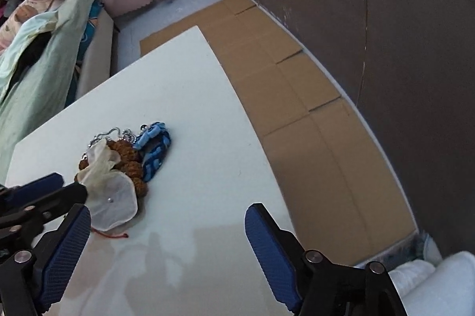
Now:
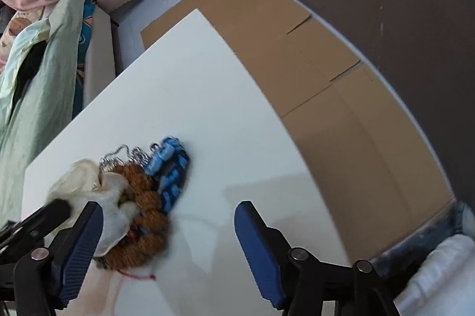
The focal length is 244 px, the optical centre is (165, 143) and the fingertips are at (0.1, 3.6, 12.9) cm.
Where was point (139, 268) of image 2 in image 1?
[113, 227]
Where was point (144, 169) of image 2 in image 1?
[133, 144]
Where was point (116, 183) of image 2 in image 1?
[106, 156]
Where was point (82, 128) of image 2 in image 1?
[73, 116]
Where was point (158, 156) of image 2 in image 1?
[146, 133]
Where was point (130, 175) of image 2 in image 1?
[120, 147]
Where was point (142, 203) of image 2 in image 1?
[127, 171]
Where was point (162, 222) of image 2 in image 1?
[142, 188]
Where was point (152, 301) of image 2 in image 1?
[124, 258]
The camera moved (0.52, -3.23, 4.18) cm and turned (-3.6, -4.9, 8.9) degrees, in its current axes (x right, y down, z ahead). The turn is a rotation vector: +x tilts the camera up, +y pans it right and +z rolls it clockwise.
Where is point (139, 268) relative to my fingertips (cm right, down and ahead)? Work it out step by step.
Match in image 1: (113, 227)
Lens distortion: too large to triangulate
Depth ~ 18.6 cm
Right of the camera ~ -2.3 cm
Down from the camera ~ 10.6 cm
Offset = (right, down, depth) - fingertips = (-2.3, 10.6, 18.6) - (0.1, 3.6, 12.9) = (-2.4, 7.0, 5.7) cm
If I closed now, would that point be between the fingertips? no
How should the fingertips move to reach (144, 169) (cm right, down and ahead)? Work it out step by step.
Match in image 1: (133, 144)
Lens distortion: small
Corrected for the turn = (133, 144) rotated by (3.6, 4.9, -8.9) degrees = (153, 132)
Parallax in y = 132 - 169 = -37 px
Pixels from centre = 132 - 143 = -11 px
Depth = (focal length * move down - pixels from centre * move ahead) / parallax = (244 * (-3.23) - (-11) * 4.18) / (-37) = (-788.12 - (-45.98)) / (-37) = -742.14 / (-37) = 20.1 cm
Right of the camera = (x - centre x) * depth / focal length = (144 - 165) * 20.1 / 244 = -1.7 cm
Down from the camera = (y - centre y) * depth / focal length = (169 - 143) * 20.1 / 244 = 2.1 cm
Offset = (right, down, depth) - fingertips = (-1.7, 2.1, 20.1) - (0.1, 3.6, 12.9) = (-1.8, -1.5, 7.2) cm
If I closed now, would that point be between the fingertips? no
